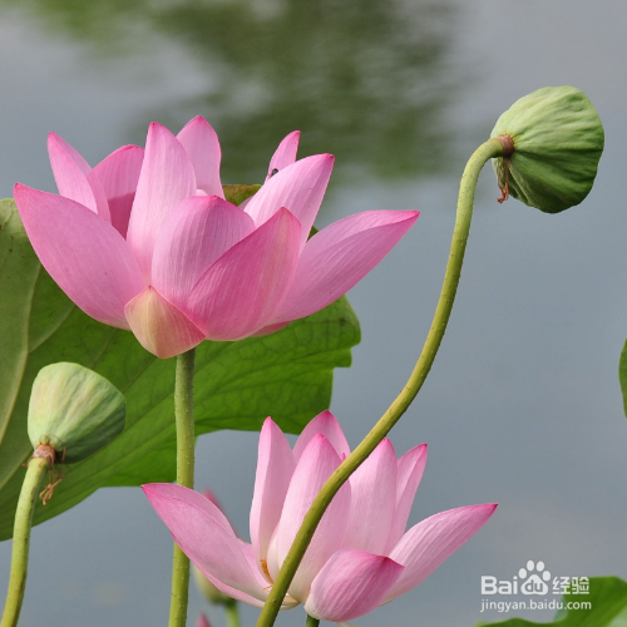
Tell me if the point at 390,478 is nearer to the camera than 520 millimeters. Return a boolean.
False

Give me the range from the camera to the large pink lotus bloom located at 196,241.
62 centimeters.

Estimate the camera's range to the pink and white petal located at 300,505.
64 centimeters, roughly.

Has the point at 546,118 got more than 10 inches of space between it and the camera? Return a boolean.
True

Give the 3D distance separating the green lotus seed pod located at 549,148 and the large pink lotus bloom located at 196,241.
My estimate is 20 centimeters.

